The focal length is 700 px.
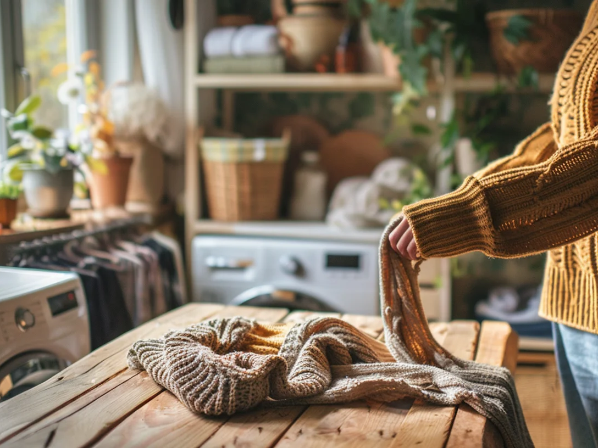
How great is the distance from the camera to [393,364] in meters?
1.11

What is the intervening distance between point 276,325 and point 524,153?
58cm

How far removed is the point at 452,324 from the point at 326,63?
1469mm

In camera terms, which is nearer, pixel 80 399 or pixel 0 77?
pixel 80 399

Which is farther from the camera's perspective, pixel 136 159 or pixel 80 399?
pixel 136 159

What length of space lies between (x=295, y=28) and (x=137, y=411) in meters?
2.00

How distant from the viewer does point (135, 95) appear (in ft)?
8.52

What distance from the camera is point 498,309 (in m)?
2.60

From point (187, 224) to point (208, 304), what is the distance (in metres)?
1.14

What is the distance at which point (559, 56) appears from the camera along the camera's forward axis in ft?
7.60

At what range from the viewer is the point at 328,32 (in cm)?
271

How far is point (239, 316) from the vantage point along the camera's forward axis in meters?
1.28

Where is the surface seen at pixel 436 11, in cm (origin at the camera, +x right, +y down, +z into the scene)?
(47, -73, 237)

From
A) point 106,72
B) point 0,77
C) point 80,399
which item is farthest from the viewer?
point 106,72

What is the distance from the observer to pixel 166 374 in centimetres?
107

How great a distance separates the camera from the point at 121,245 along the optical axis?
2.32 meters

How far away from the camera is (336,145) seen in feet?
9.91

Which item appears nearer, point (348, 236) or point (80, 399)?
point (80, 399)

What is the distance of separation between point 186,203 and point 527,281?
1.41m

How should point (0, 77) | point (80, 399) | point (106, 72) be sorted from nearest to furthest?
point (80, 399), point (0, 77), point (106, 72)

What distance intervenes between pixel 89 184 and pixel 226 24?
87 cm

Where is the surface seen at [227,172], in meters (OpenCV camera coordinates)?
(-0.27, -0.20, 2.67)

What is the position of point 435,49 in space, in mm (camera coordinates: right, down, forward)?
(476, -608, 2413)
